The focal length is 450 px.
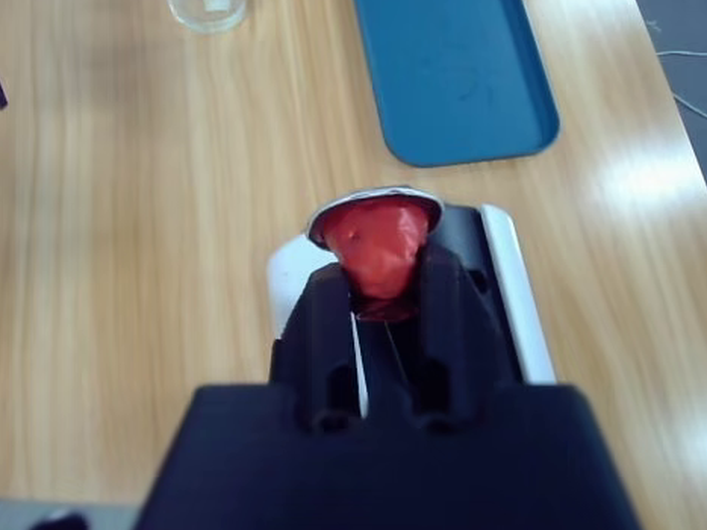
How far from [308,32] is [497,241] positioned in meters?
0.351

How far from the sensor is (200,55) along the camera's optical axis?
0.409 metres

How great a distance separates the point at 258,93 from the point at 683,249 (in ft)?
1.341

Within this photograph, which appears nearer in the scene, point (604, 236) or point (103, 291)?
point (103, 291)

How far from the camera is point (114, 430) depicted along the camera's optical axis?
321mm

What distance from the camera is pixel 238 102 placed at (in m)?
0.399

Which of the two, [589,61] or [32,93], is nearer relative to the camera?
[32,93]

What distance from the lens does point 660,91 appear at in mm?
440

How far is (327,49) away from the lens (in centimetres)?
42.1

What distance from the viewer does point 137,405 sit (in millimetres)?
326

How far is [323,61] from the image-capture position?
0.417m

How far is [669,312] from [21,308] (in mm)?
518

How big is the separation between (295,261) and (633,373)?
339 mm

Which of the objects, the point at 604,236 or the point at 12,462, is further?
the point at 604,236

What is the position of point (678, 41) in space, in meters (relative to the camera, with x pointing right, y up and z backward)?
(1.075, 0.740, -1.427)

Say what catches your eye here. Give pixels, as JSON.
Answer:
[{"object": "red capsule", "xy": [380, 240]}]

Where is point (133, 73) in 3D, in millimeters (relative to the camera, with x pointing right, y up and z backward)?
(-185, 162, -399)

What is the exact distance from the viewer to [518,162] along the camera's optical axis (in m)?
0.405
